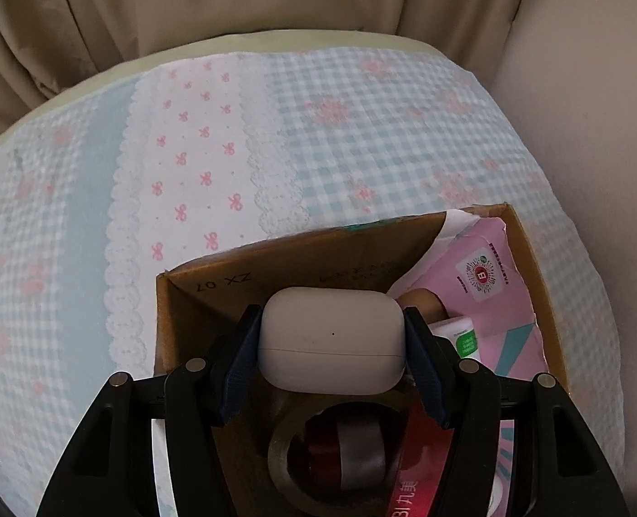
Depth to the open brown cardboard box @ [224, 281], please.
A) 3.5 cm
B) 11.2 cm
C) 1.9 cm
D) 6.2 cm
B
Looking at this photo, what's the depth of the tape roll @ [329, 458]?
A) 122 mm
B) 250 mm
A
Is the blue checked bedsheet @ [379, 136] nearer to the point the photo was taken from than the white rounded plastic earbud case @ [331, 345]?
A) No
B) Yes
A
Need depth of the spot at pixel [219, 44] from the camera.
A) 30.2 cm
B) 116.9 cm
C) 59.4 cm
A
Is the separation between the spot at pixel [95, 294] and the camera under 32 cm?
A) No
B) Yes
B
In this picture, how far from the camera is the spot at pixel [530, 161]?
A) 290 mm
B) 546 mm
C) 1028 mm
A
